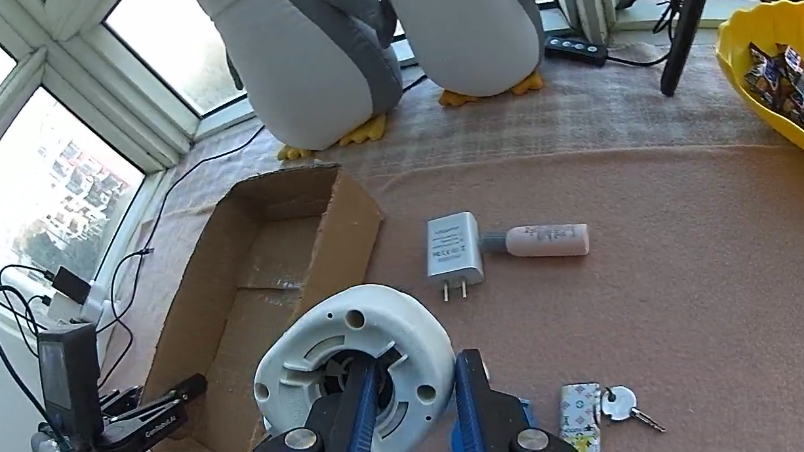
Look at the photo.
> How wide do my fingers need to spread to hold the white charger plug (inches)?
1.4 inches
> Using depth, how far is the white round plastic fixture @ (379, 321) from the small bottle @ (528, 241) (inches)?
6.9 inches
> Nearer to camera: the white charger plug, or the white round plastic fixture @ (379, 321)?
The white round plastic fixture
